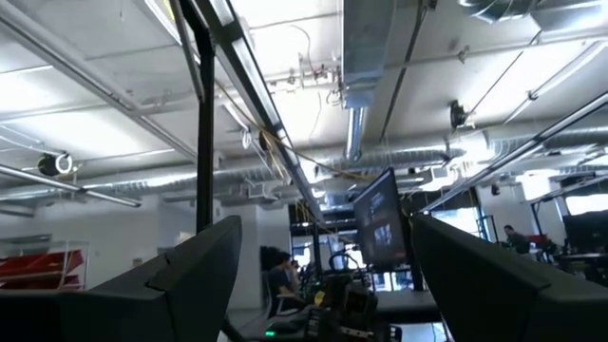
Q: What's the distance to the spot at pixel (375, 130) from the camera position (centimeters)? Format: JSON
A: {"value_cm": 385.0}
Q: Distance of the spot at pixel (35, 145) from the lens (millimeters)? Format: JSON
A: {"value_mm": 3533}
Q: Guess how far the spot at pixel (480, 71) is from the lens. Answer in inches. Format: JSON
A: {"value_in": 113.4}
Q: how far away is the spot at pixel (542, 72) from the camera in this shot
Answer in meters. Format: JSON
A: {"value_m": 2.925}
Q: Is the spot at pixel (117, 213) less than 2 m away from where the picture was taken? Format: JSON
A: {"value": false}
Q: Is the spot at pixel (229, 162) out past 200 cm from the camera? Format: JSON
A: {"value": true}
